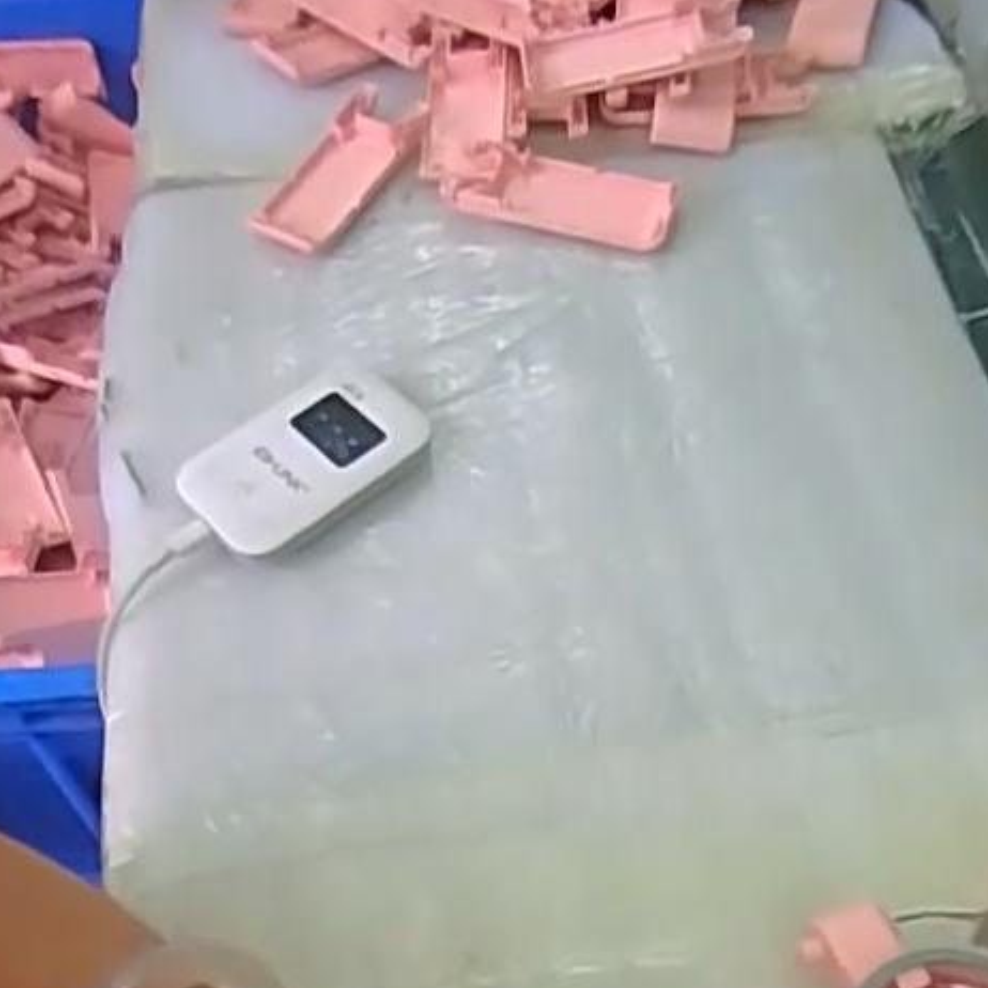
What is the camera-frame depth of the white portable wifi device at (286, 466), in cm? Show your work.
Opposite edges: (205, 525), (406, 397)
Real span across the view: about 9.5 cm
Span in the image = sqrt((406 - 205)^2 + (525 - 397)^2) = 238 px
Focal length: about 1300 px
Depth = focal length * real span / span in the image = 1300 * 9.5 / 238 = 51.9 cm
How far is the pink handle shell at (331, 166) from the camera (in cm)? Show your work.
Opposite edges: (422, 104), (299, 253)
Real span across the view: about 9.2 cm
Span in the image = sqrt((422 - 299)^2 + (253 - 104)^2) = 193 px
Depth = focal length * real span / span in the image = 1300 * 9.2 / 193 = 62.0 cm
